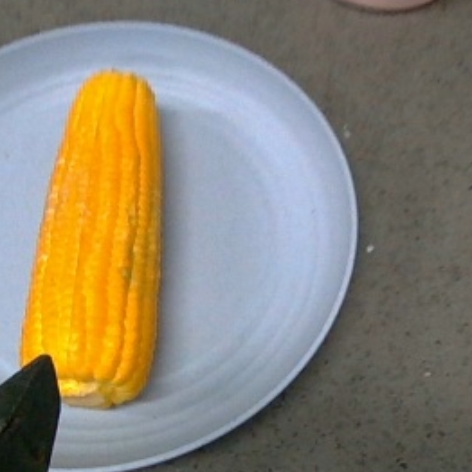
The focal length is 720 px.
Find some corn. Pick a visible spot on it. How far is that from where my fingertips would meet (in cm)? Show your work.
Where the fingertips would meet: at (338, 375), depth ≈ 10.0 cm
Corn: at (90, 312), depth ≈ 26.8 cm
Ahead = object depth − fingertip depth = 26.8 − 10.0 = 16.8 cm
Right of the fingertips ≈ -7.9 cm
Down from the fingertips ≈ 1.4 cm
Straight-line distance = √(ahead² + right² + down²) = √(16.8² + (-7.9)² + 1.4²) = 18.6 cm
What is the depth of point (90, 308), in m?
0.269
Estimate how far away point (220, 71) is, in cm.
37.1
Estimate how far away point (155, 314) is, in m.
0.293
